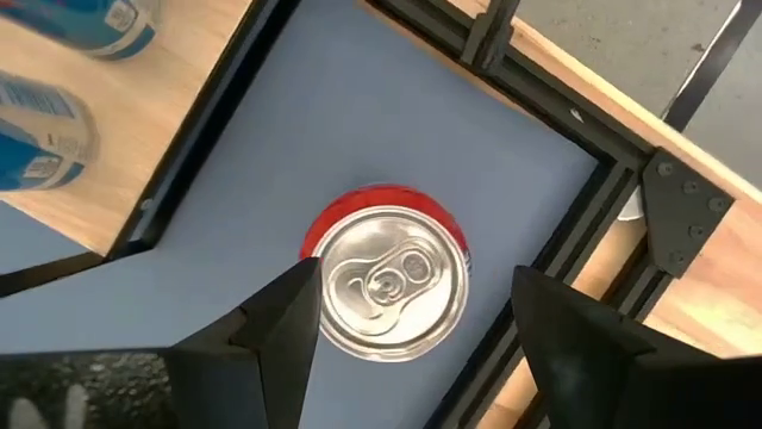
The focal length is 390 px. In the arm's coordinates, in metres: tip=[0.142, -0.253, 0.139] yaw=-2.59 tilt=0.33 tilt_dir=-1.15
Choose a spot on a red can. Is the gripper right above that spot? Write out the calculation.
Red can: pixel (393, 286)
Where the gripper would land: (414, 272)
Offset right in the image ≈ -0.006 m
Offset up in the image ≈ -0.004 m
Image right, in the arm's axes = (cos(yaw), sin(yaw)) = (cos(-2.59), sin(-2.59)) = (-0.852, -0.524)
Image up, in the arm's axes = (-sin(yaw), cos(yaw)) = (0.524, -0.852)
Move = offset right · image right + offset up · image up = -0.006 · (-0.852, -0.524) + (-0.004) · (0.524, -0.852) = (0.003, 0.007) m
Goal = tip + move = (0.142, -0.253) + (0.003, 0.007) = (0.145, -0.246) m
Length of the move = √(0.003² + 0.007²) = 0.008 m
Lined up (within 0.02 m)? 0.008 < 0.02, so yes
